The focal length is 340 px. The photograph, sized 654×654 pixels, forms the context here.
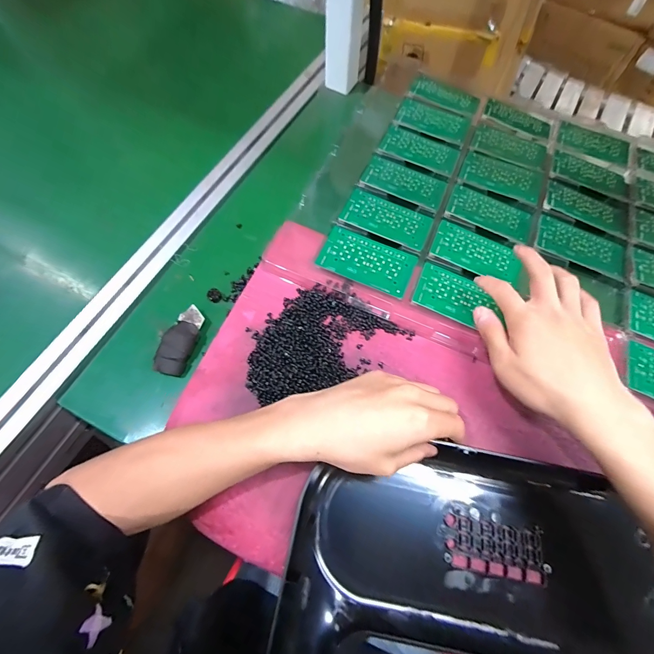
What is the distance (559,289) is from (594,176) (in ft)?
0.983

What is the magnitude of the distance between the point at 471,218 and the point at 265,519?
40.2 centimetres

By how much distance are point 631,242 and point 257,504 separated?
528 millimetres

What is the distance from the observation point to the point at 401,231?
0.410 metres

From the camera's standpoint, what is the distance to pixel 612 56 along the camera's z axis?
5.042ft

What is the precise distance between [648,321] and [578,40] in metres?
2.019

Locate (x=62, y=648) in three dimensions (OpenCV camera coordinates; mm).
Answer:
(-166, 203, 228)

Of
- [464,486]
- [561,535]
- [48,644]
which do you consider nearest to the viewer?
[48,644]

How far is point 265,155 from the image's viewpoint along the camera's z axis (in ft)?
1.581

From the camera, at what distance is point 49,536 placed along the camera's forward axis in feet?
0.824

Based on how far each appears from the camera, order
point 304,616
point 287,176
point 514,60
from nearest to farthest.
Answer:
point 304,616 < point 287,176 < point 514,60

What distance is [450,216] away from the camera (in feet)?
1.388

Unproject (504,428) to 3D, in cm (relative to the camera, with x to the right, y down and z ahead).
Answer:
(17.7, 10.0, 33.4)

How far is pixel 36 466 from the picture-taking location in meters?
0.378

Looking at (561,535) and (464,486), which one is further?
(561,535)

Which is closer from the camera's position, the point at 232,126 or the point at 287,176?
the point at 287,176

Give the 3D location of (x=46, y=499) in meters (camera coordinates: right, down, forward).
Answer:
(-0.213, 0.131, 0.273)

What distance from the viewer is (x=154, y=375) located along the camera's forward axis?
14.13 inches

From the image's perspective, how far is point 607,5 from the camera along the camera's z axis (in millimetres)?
1444

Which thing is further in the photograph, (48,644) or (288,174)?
(288,174)

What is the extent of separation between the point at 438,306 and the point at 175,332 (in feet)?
0.918

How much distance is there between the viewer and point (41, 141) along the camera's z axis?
35.32 inches

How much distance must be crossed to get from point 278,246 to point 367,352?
168 millimetres
